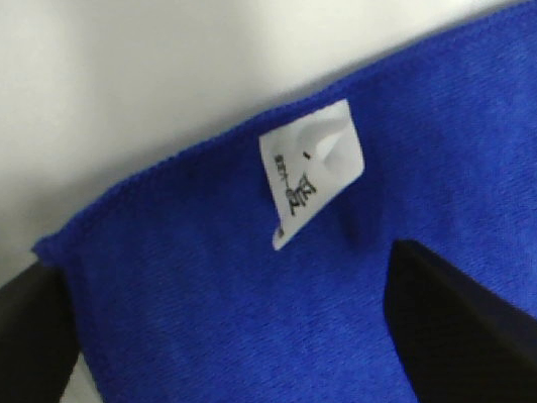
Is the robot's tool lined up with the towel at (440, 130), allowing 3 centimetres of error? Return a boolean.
false
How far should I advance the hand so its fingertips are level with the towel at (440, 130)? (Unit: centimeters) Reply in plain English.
The towel at (440, 130) is 2.9 centimetres ahead.
